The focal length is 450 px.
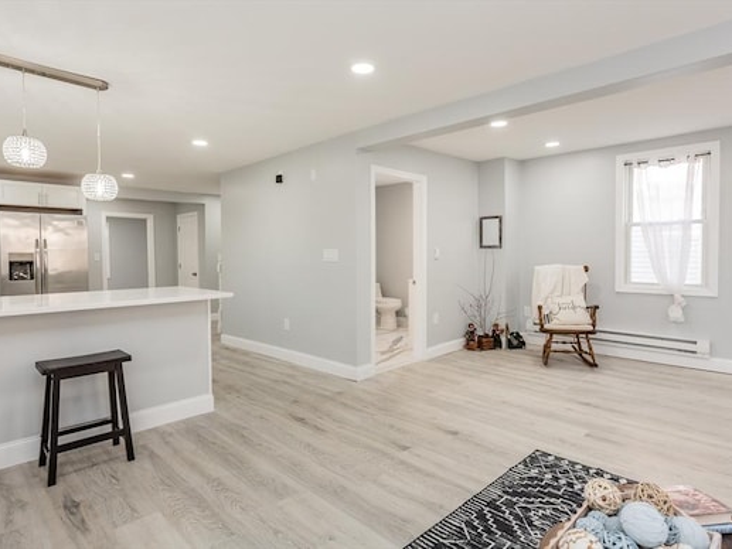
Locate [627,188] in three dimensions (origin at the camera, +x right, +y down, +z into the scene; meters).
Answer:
(2.93, -0.96, 5.05)

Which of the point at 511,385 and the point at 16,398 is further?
the point at 511,385

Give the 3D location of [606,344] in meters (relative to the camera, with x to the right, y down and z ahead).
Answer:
(2.80, 0.82, 5.25)

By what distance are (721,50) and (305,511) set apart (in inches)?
121

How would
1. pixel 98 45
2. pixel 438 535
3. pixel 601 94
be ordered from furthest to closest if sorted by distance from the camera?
pixel 601 94 > pixel 98 45 > pixel 438 535

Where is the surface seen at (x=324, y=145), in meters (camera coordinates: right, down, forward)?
(-0.42, -1.31, 4.52)

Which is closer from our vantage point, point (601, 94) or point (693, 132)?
point (601, 94)

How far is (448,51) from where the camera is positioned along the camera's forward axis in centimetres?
254

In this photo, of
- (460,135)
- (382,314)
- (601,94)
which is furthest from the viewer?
(382,314)

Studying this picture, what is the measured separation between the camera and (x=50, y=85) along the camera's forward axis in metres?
2.86

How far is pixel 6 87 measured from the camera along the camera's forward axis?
287cm

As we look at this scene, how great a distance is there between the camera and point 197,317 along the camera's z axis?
3.48 m

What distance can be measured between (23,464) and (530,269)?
17.9ft

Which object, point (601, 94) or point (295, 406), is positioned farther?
point (295, 406)

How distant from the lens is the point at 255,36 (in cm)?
232

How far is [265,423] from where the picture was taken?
3237mm

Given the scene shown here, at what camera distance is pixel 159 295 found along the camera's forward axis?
3.24m

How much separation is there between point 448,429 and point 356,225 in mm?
2032

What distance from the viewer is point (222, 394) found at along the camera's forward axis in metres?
3.90

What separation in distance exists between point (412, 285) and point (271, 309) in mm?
1698

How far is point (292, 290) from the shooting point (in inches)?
196

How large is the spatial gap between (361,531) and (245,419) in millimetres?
1590

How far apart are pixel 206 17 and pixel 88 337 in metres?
2.14
